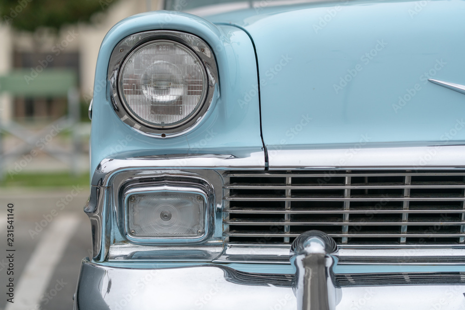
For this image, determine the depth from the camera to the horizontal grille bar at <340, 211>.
Approximately 129.6 cm.
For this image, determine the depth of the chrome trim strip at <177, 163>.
Approximately 127.6 cm.
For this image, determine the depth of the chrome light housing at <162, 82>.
Approximately 129.7 cm.
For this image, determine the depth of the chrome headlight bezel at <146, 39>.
Approximately 128.6 cm.
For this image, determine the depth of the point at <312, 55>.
Approximately 136.5 cm.
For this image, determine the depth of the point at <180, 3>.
Approximately 193.6 cm.
